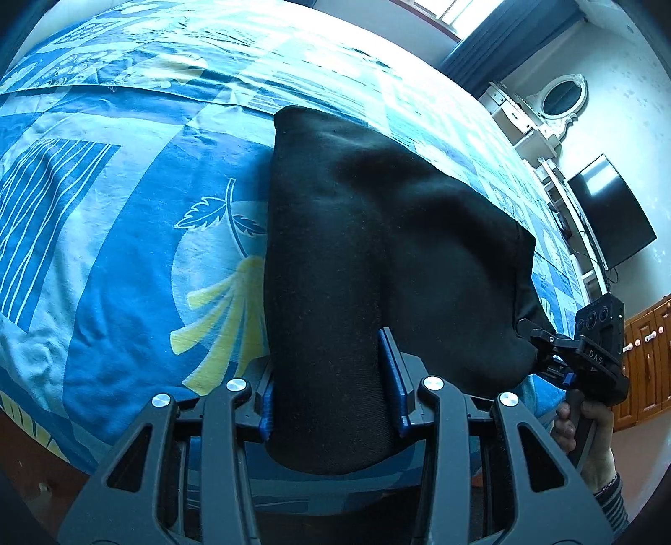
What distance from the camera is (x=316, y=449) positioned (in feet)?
0.255

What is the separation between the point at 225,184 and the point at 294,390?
0.147 metres

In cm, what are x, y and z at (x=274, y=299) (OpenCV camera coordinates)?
(-2.5, 1.1, 10.5)

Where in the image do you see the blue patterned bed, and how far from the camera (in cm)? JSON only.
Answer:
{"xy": [126, 218], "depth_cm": 12.1}

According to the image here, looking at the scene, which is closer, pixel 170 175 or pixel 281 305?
pixel 281 305

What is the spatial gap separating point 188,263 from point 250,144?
123mm

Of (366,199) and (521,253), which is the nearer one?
(366,199)

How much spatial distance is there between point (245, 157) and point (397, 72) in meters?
0.659

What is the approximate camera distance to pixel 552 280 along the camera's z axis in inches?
16.55

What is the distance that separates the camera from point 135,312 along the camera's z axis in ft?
0.346

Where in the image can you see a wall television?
(608, 210)

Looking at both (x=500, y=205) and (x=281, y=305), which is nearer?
(x=281, y=305)

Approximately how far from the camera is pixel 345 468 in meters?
0.075

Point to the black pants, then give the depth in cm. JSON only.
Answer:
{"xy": [377, 234], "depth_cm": 14.3}

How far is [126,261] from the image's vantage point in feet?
0.370

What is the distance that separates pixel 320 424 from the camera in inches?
3.19

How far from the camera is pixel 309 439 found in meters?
0.079

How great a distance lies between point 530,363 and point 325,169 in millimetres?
249

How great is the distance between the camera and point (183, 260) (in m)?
0.130

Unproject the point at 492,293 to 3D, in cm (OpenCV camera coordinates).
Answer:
(14.5, 2.1, 20.7)
